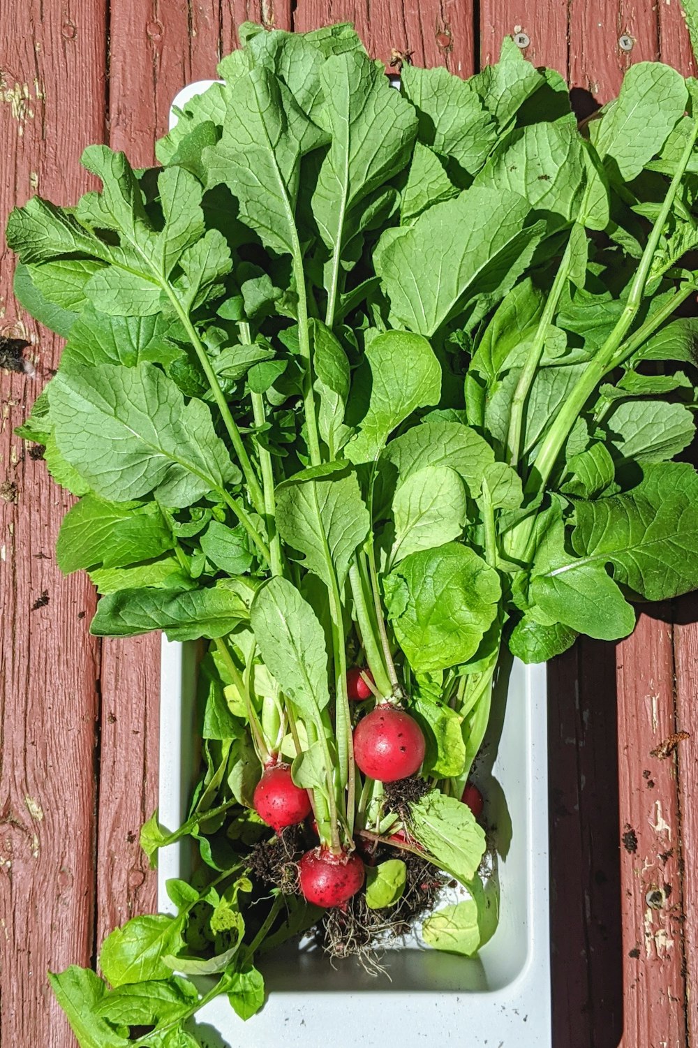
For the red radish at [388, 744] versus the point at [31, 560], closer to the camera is the red radish at [388, 744].
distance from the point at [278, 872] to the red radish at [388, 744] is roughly 3.5 inches
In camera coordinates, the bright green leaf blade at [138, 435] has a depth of 18.0 inches.
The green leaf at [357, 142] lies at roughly 17.4 inches from the camera.
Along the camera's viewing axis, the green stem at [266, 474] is 18.3 inches out.
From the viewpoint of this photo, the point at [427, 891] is 20.2 inches away.
